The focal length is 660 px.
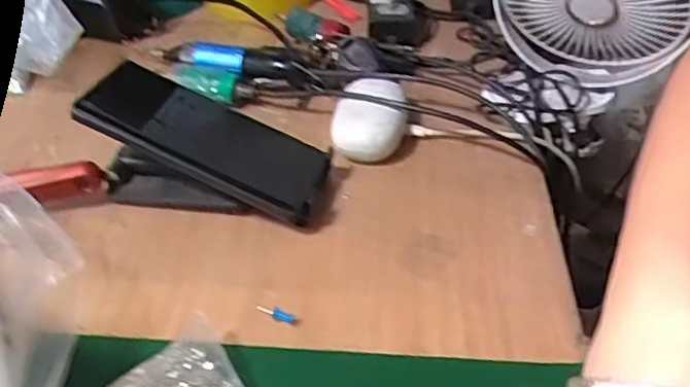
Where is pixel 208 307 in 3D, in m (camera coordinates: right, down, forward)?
(-0.082, 0.068, 0.396)

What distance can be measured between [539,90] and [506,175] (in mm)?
105

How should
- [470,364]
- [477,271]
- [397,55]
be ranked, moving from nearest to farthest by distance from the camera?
[470,364]
[477,271]
[397,55]

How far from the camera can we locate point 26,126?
567mm

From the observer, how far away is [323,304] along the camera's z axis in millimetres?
397

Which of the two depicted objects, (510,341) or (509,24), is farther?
(509,24)

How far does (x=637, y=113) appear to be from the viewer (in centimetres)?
131.4

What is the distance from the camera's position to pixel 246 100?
1.878 ft

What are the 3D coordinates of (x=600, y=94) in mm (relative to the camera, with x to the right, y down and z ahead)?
(216, -84, 554)

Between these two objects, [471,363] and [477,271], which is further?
[477,271]

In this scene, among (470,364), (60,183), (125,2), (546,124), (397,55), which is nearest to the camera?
(470,364)

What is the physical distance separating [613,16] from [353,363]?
34.5cm

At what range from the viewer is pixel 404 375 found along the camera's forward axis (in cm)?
35.4

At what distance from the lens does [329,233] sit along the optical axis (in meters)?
0.447

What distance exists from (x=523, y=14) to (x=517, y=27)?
0.073 feet

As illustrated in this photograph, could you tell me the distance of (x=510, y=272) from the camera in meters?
0.408

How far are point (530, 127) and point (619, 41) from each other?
9.9cm

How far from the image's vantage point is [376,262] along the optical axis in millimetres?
423

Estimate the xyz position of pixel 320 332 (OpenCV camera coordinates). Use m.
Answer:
(-0.014, 0.080, 0.379)

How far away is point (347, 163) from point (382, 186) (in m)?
0.039

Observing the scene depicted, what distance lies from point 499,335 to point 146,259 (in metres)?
0.229

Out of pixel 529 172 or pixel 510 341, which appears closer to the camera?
pixel 510 341

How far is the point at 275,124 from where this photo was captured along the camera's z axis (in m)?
0.565
